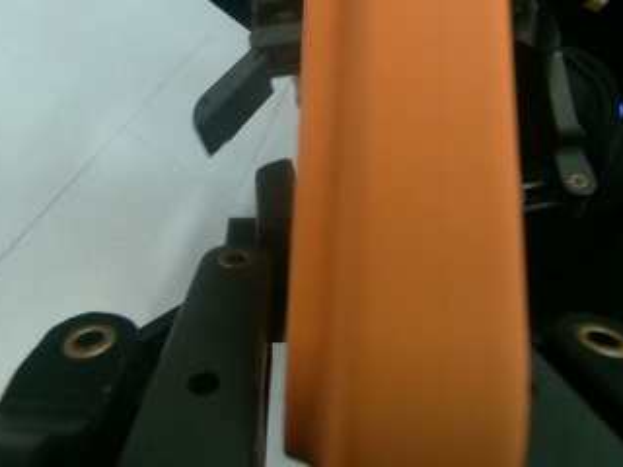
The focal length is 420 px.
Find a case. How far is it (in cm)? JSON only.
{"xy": [405, 232], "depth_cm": 5.1}
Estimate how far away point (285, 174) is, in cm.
11.7
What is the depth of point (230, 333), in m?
0.065
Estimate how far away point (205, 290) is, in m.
0.075
